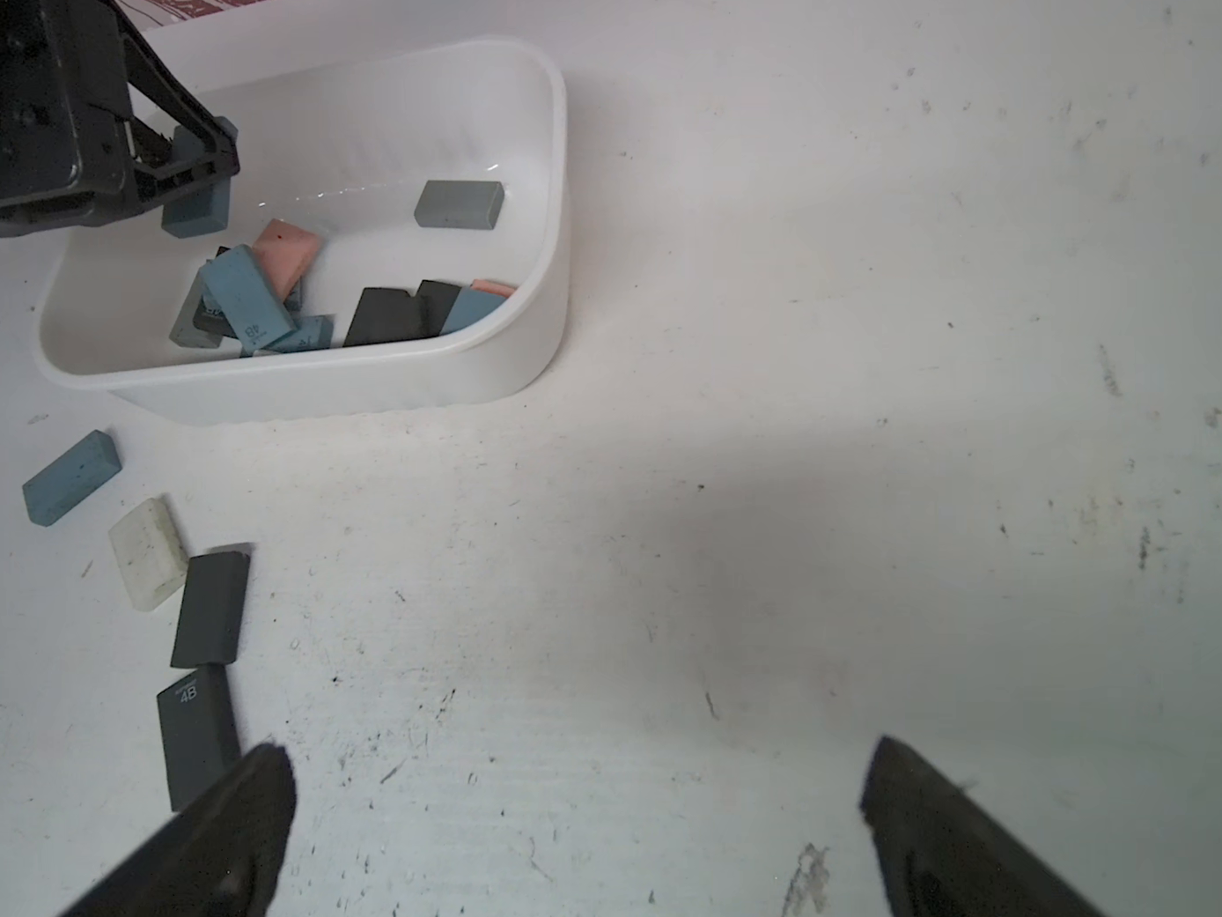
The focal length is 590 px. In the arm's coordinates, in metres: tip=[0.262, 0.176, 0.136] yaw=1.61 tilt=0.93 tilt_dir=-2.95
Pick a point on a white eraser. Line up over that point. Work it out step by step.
White eraser: at (146, 538)
Going straight down, the gripper lands at: (650, 761)
Error right in the picture ≈ -0.230 m
Error up in the picture ≈ 0.084 m
Picture right, in the arm's axes = (cos(yaw), sin(yaw)) = (cos(1.61), sin(1.61)) = (-0.039, 0.999)
Picture up, in the arm's axes = (-sin(yaw), cos(yaw)) = (-0.999, -0.039)
Move = error right × picture right + error up × picture up = -0.230 × (-0.039, 0.999) + 0.084 × (-0.999, -0.039) = (-0.075, -0.233) m
Goal = tip + move = (0.262, 0.176) + (-0.075, -0.233) = (0.187, -0.057) m
Distance to move = √((-0.075)² + (-0.233)²) = 0.245 m
Lined up to begin with (within 0.02 m)? 0.245 ≥ 0.02, so no
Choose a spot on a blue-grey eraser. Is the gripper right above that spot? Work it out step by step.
Blue-grey eraser: at (88, 465)
Going straight down, the gripper lands at: (650, 761)
Error right in the picture ≈ -0.280 m
Error up in the picture ≈ 0.123 m
Picture right, in the arm's axes = (cos(yaw), sin(yaw)) = (cos(1.61), sin(1.61)) = (-0.039, 0.999)
Picture up, in the arm's axes = (-sin(yaw), cos(yaw)) = (-0.999, -0.039)
Move = error right × picture right + error up × picture up = -0.280 × (-0.039, 0.999) + 0.123 × (-0.999, -0.039) = (-0.112, -0.285) m
Goal = tip + move = (0.262, 0.176) + (-0.112, -0.285) = (0.150, -0.109) m
Distance to move = √((-0.112)² + (-0.285)²) = 0.306 m
Lined up (within 0.02 m)? 0.306 ≥ 0.02, so no
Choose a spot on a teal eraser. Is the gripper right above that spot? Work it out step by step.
Teal eraser: at (469, 303)
Going straight down, the gripper lands at: (650, 761)
Error right in the picture ≈ -0.074 m
Error up in the picture ≈ 0.179 m
Picture right, in the arm's axes = (cos(yaw), sin(yaw)) = (cos(1.61), sin(1.61)) = (-0.039, 0.999)
Picture up, in the arm's axes = (-sin(yaw), cos(yaw)) = (-0.999, -0.039)
Move = error right × picture right + error up × picture up = -0.074 × (-0.039, 0.999) + 0.179 × (-0.999, -0.039) = (-0.176, -0.081) m
Goal = tip + move = (0.262, 0.176) + (-0.176, -0.081) = (0.086, 0.095) m
Distance to move = √((-0.176)² + (-0.081)²) = 0.194 m
Lined up (within 0.02 m)? 0.194 ≥ 0.02, so no
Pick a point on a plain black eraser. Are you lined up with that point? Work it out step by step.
Plain black eraser: at (217, 575)
Going straight down, the gripper lands at: (650, 761)
Error right in the picture ≈ -0.187 m
Error up in the picture ≈ 0.066 m
Picture right, in the arm's axes = (cos(yaw), sin(yaw)) = (cos(1.61), sin(1.61)) = (-0.039, 0.999)
Picture up, in the arm's axes = (-sin(yaw), cos(yaw)) = (-0.999, -0.039)
Move = error right × picture right + error up × picture up = -0.187 × (-0.039, 0.999) + 0.066 × (-0.999, -0.039) = (-0.059, -0.189) m
Goal = tip + move = (0.262, 0.176) + (-0.059, -0.189) = (0.203, -0.013) m
Distance to move = √((-0.059)² + (-0.189)²) = 0.198 m
Lined up (within 0.02 m)? 0.198 ≥ 0.02, so no
